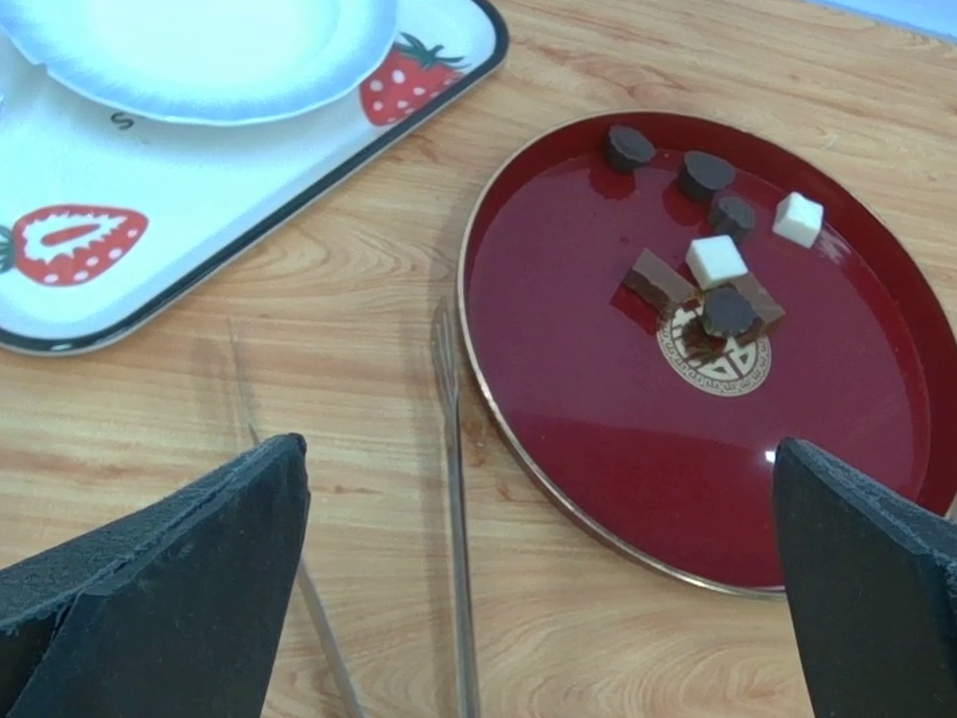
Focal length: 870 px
Would the white cube @ (794, 214) survive a crop that discards everything to the right of the gripper?
[1] yes
[2] no
[2] no
Which side edge of the image is the white cube @ (794, 214) not close to, left or right?
[1] left
[2] right
[1] left
